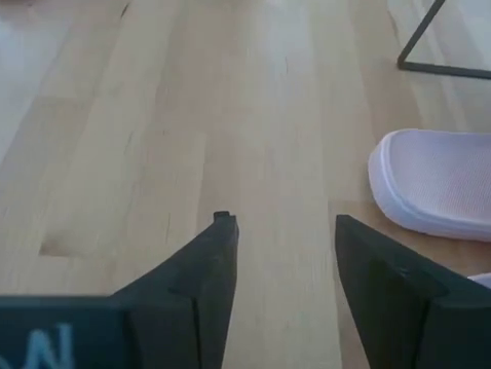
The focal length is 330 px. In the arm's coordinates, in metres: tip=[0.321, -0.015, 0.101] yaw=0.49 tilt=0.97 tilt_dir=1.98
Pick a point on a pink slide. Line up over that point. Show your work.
Pink slide: pixel (485, 189)
Spot straight below the gripper: (251, 317)
Offset right in the picture ≈ 0.173 m
Offset up in the picture ≈ 0.091 m
Picture right, in the arm's axes = (cos(yaw), sin(yaw)) = (cos(0.49), sin(0.49)) = (0.882, 0.471)
Picture up, in the arm's axes = (-sin(yaw), cos(yaw)) = (-0.471, 0.882)
Move = offset right × picture right + offset up × picture up = 0.173 × (0.882, 0.471) + 0.091 × (-0.471, 0.882) = (0.110, 0.162) m
New position = tip + move = (0.321, -0.015) + (0.110, 0.162) = (0.431, 0.147) m
Distance to move = √(0.110² + 0.162²) = 0.196 m
Lined up before the move (within 0.02 m)? 0.196 ≥ 0.02, so no
